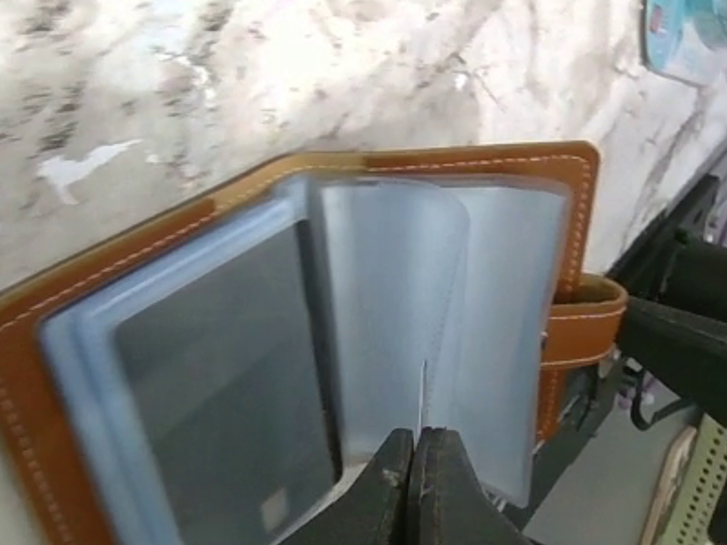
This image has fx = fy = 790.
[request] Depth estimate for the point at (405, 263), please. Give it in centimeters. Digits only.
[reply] 19.0
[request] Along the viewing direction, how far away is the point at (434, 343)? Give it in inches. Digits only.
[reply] 7.6
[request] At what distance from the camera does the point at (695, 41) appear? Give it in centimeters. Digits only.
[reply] 41.4
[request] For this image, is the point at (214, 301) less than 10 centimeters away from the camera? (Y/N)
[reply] N
